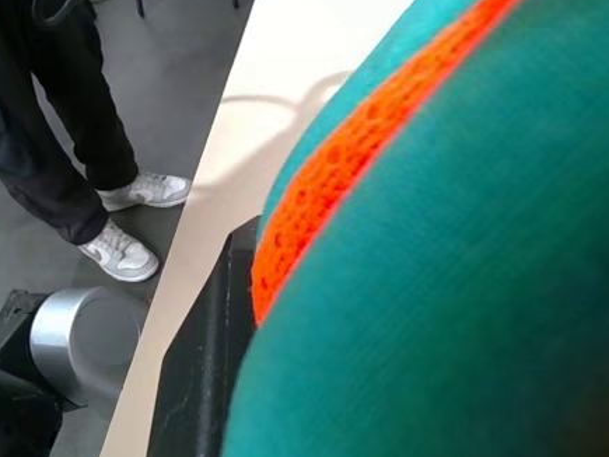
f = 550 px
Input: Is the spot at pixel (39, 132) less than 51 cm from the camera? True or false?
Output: false
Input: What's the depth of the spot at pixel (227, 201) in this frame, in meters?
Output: 0.355 m
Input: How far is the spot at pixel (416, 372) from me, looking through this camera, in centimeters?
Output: 6.0 cm
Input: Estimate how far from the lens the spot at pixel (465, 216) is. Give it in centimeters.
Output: 5.8 cm
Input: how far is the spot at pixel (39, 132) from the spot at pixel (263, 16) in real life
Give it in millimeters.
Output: 612 mm
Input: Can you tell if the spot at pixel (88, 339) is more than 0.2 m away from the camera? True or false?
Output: true
